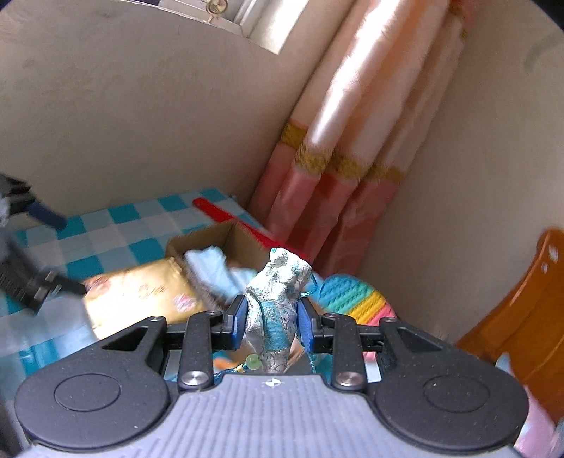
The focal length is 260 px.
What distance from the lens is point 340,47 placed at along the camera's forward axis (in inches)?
19.44

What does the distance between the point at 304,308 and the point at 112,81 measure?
1.301ft

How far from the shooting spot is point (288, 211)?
2.025ft

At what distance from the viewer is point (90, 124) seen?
295mm

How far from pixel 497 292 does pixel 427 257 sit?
14.52 inches

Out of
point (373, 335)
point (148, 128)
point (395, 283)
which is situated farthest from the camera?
point (395, 283)

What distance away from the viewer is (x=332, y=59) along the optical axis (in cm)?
51.6

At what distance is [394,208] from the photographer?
1010 mm

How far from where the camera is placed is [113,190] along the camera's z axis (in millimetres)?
413

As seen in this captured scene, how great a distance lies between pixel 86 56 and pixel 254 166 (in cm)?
52.2

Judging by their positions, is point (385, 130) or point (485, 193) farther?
point (485, 193)

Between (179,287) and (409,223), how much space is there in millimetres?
971

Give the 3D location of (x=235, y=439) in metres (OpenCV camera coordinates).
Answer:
(-0.007, 0.036, 0.038)

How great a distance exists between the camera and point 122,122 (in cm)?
33.9

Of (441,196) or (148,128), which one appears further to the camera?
(441,196)

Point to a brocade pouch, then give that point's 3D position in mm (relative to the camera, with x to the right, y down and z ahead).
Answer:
[277, 307], at (1, 30, 121)

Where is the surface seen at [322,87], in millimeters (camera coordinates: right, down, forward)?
(118, -379, 552)

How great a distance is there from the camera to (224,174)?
630mm
